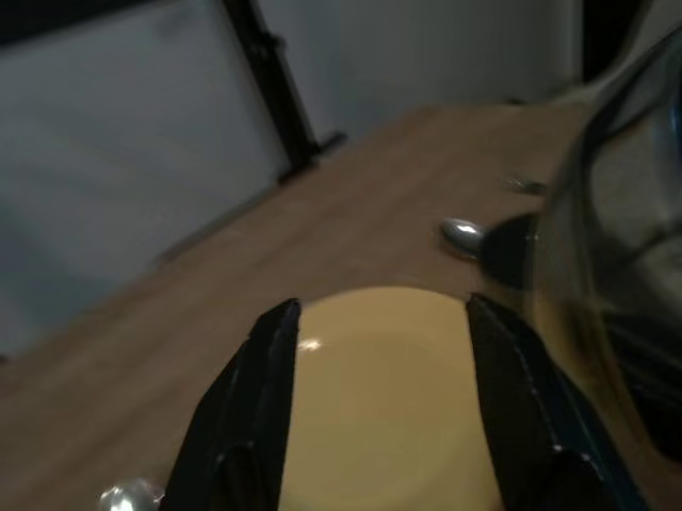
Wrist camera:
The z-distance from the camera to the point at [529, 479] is 7.1 cm.
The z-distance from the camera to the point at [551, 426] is 6.8 cm.
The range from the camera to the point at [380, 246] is 46.4 cm.
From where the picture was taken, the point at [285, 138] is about 111.1 cm away.
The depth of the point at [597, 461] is 6.3 cm.
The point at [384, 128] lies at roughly 83.8 cm from the camera.
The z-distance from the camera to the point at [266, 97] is 107.3 cm.
